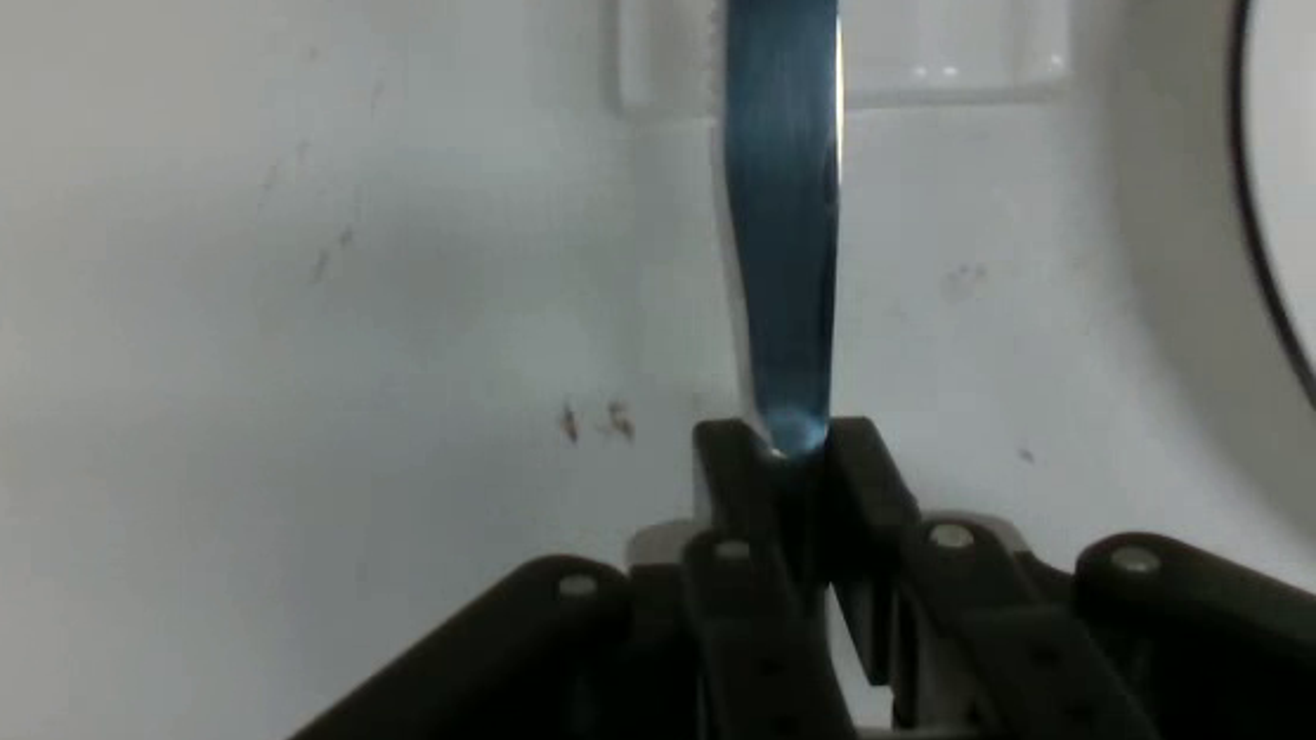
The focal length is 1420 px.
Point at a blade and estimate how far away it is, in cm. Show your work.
Position in the image: (783, 98)
Opposite edges: (721, 112), (839, 112)
Apparent size = 839 - 721 = 118 px
True size ~ 1.4 cm
Distance from the camera = focal length * true size / apparent size = 1420 * 1.4 / 118 = 16.8 cm
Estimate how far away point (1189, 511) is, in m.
0.24
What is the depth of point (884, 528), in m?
0.16
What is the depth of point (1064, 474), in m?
0.24
